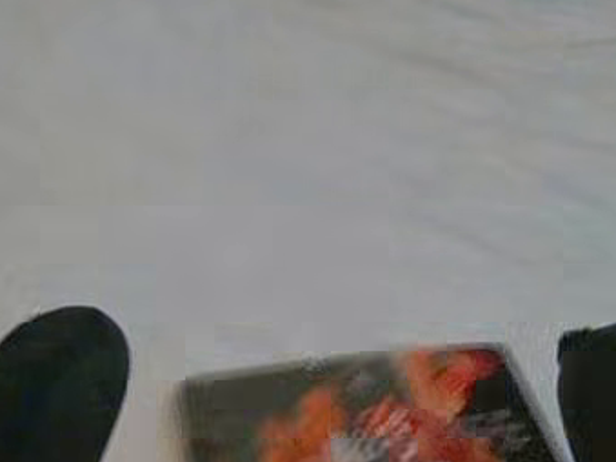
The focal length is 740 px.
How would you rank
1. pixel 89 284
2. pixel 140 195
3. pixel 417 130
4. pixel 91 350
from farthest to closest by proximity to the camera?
pixel 417 130
pixel 140 195
pixel 89 284
pixel 91 350

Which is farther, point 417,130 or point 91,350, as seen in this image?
point 417,130

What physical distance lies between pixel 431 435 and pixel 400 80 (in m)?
0.330

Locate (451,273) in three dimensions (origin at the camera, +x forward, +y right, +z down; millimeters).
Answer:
(384, 74, 23)

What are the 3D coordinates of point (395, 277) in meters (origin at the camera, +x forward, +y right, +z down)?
(0.377, 0.045, 0.024)

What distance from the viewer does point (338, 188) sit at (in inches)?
17.08

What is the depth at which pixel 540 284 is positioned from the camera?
15.24 inches

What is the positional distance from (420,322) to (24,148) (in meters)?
0.247

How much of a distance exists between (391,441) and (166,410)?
90 millimetres

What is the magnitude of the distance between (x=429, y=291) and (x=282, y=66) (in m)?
0.245

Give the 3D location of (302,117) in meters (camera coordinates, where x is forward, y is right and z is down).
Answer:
(0.494, -0.003, -0.074)

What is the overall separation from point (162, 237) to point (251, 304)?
0.065 m

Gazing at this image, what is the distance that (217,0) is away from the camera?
2.063ft

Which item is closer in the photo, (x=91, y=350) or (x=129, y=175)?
(x=91, y=350)

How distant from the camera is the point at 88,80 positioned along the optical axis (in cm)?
49.9

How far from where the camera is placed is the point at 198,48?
555 mm

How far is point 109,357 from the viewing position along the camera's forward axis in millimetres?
96

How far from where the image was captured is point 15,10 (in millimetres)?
570

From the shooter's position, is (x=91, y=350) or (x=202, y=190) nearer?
(x=91, y=350)

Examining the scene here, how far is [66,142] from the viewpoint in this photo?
1.432 ft

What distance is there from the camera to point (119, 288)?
34.4 centimetres

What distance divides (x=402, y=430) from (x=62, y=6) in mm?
456

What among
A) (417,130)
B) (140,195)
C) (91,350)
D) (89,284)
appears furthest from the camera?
(417,130)
